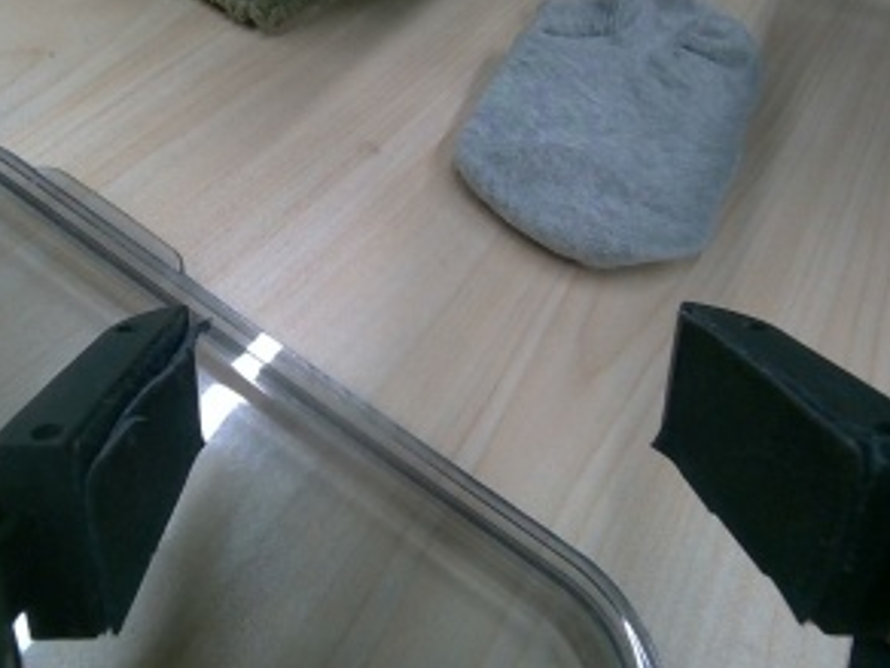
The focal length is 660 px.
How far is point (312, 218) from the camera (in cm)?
16.5
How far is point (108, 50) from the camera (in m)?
0.182
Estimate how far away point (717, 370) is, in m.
0.078
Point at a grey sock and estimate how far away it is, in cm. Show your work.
Position in the image: (598, 138)
Edges: (510, 49), (726, 182)
Size in the image = √((726 − 510)² + (182 − 49)²) = 254 px
Real size ≈ 7.8 cm
Depth = focal length × real size ÷ size in the image = 660 × 7.8 ÷ 254 = 20.3 cm
